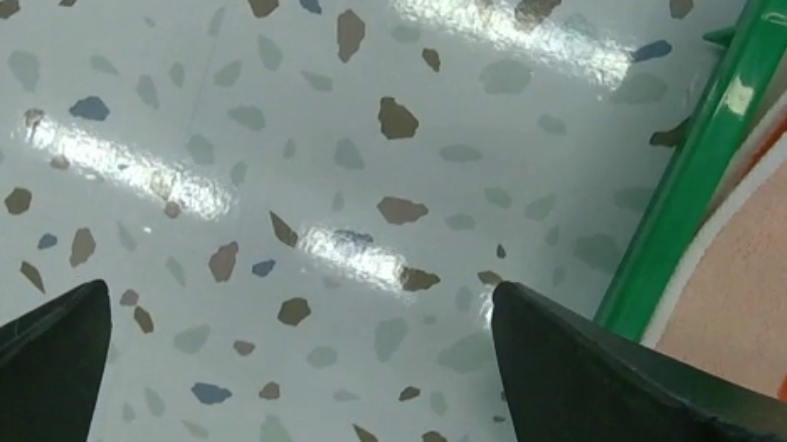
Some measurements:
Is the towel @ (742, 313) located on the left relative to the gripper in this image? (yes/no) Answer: no
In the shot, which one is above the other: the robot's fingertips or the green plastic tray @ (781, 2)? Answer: the green plastic tray @ (781, 2)
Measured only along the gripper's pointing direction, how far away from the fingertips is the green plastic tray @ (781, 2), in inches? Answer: 3.4 in
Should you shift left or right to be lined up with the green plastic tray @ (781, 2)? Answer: right
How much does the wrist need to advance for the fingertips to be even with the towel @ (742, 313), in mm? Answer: 31 mm
